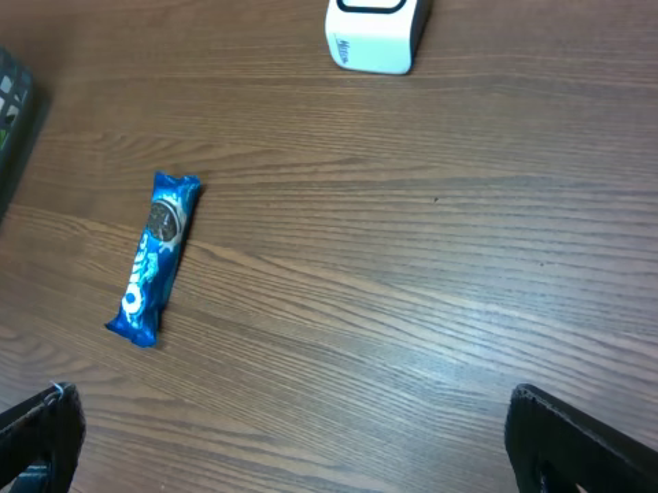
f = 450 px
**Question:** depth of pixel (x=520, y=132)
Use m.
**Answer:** 0.422 m

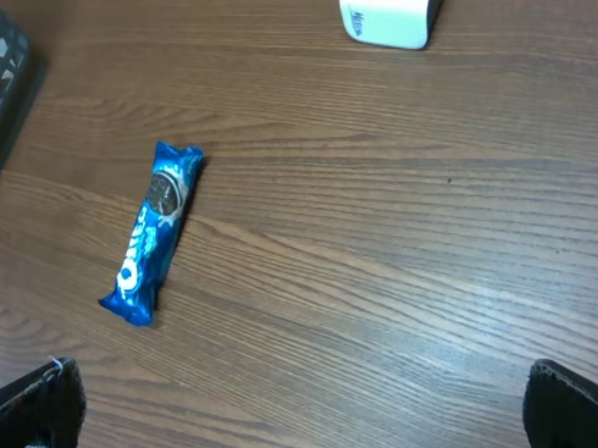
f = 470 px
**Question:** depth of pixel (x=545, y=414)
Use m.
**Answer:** 0.088 m

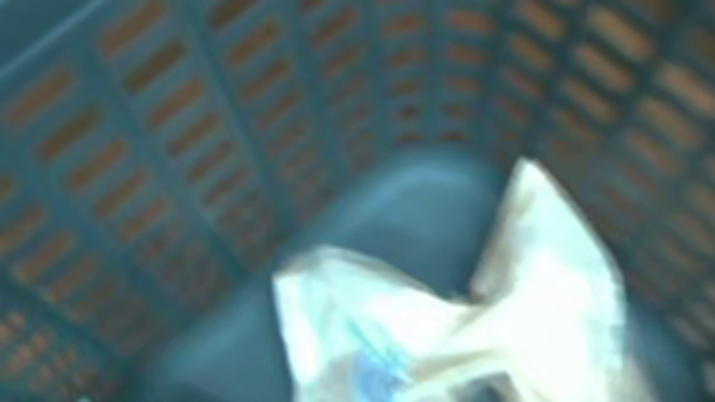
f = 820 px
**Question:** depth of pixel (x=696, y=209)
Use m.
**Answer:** 0.308 m

